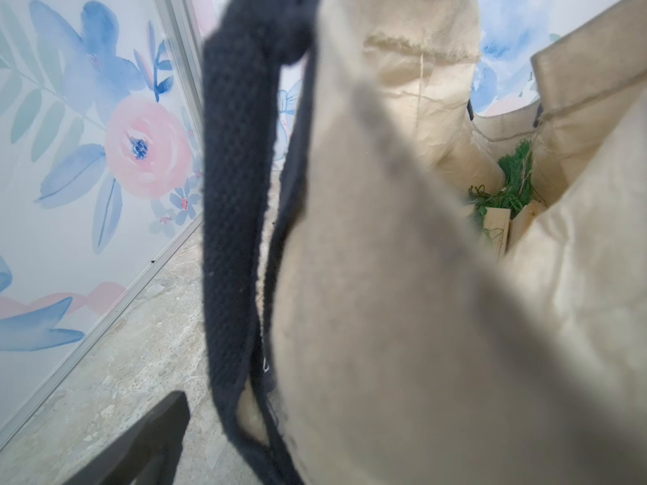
Between the point at 174,428 and the point at 155,119, how much farther out is the latter?
[A] 0.081 m [B] 0.194 m [C] 0.126 m [D] 0.301 m
D

Between the point at 45,293 and the point at 152,93, how much farther out is the latter?
[A] 0.118 m [B] 0.071 m
A

Between the point at 68,87 and the point at 171,113, how much farther out is the latter?
[A] 0.588 m [B] 0.139 m [C] 0.286 m
B

distance from camera to the point at 520,28?
[A] 0.337 m [B] 0.941 m [C] 0.563 m
A

